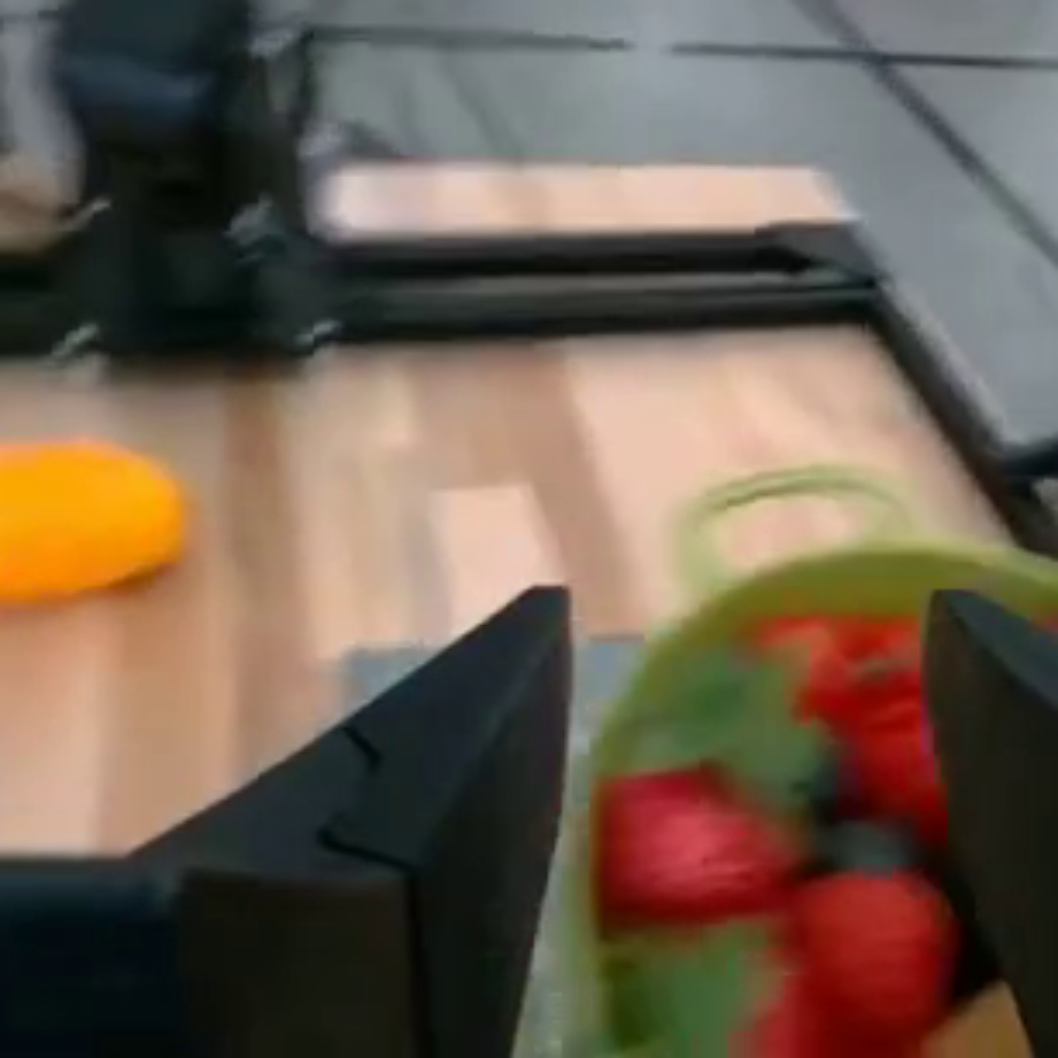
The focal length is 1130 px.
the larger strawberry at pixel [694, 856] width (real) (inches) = 1
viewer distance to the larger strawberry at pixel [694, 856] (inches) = 7
